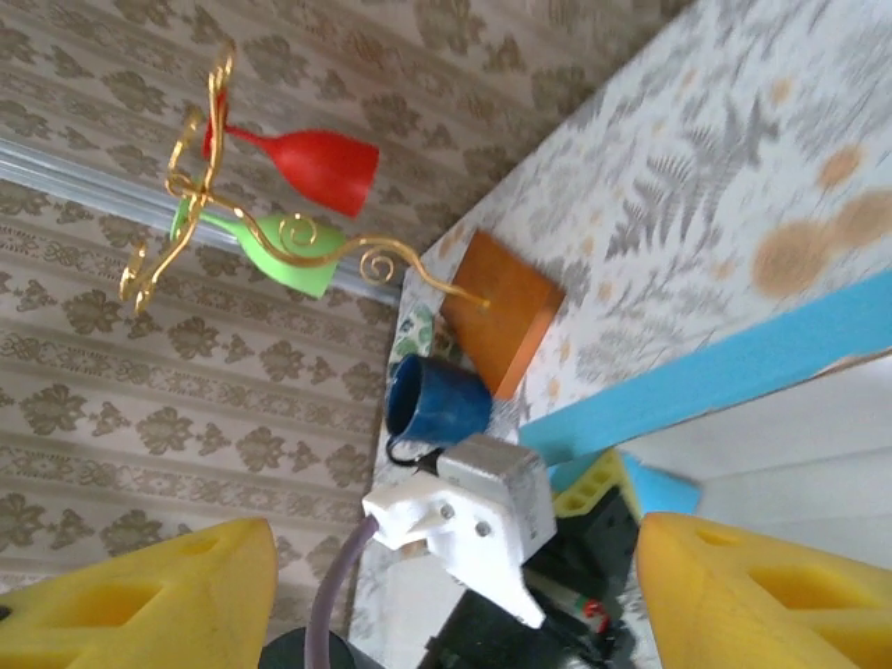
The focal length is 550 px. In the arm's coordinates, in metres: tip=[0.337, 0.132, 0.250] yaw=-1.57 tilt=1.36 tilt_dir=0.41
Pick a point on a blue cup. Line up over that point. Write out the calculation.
Blue cup: at (438, 404)
Spot straight below the gripper: right of the picture
Gap right in the picture ≈ -0.315 m
Gap up in the picture ≈ 0.244 m
Picture right, in the arm's axes = (cos(yaw), sin(yaw)) = (cos(-1.57), sin(-1.57)) = (0.001, -1.000)
Picture up, in the arm's axes = (-sin(yaw), cos(yaw)) = (1.000, 0.001)
Move = gap right × picture right + gap up × picture up = -0.315 × (0.001, -1.000) + 0.244 × (1.000, 0.001) = (0.244, 0.315) m
Goal = tip + move = (0.337, 0.132) + (0.244, 0.315) = (0.581, 0.447) m
Length of the move = √(0.244² + 0.315²) = 0.398 m
Lined up before the move (within 0.02 m)? 0.398 ≥ 0.02, so no
